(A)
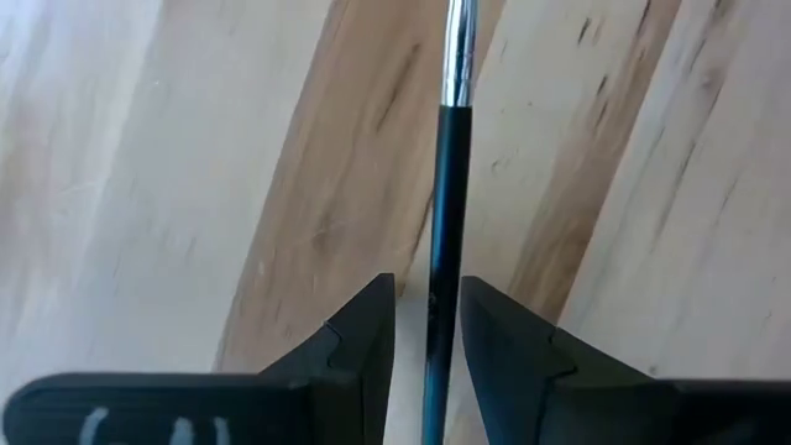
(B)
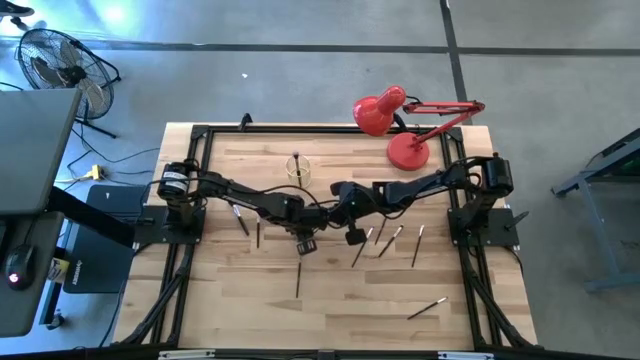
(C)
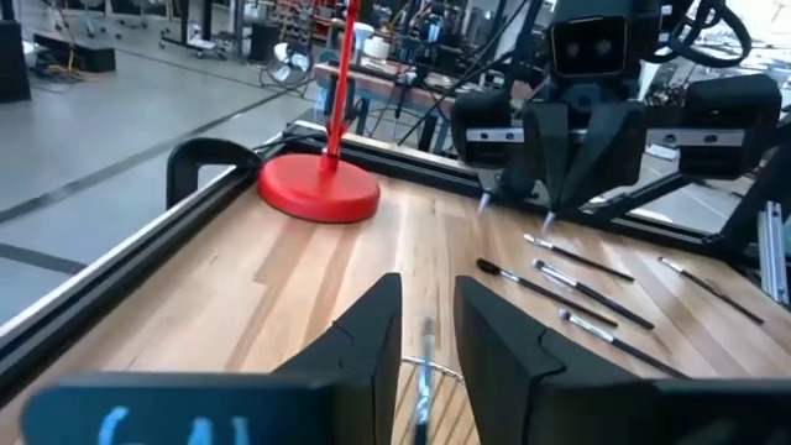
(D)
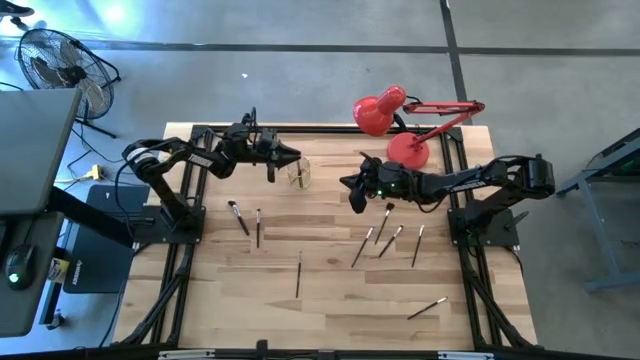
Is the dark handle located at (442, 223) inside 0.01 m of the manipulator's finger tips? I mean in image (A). Nope.
